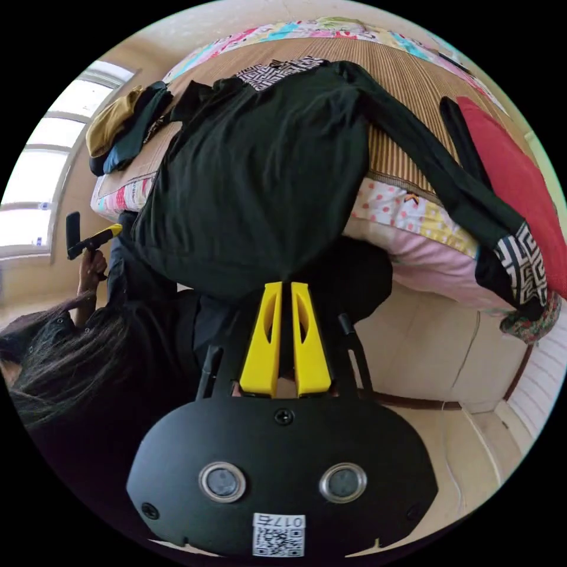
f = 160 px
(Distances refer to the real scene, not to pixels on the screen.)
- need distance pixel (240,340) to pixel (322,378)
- 4.1 cm.
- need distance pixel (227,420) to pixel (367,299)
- 26.1 cm.
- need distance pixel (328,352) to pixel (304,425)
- 3.6 cm.
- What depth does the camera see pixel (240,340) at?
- 7.6 cm.
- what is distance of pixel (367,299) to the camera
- 24.9 cm.
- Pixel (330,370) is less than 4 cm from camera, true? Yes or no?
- No.
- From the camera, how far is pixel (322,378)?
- 6.1 cm.
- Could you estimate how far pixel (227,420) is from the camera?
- 4.2 cm.
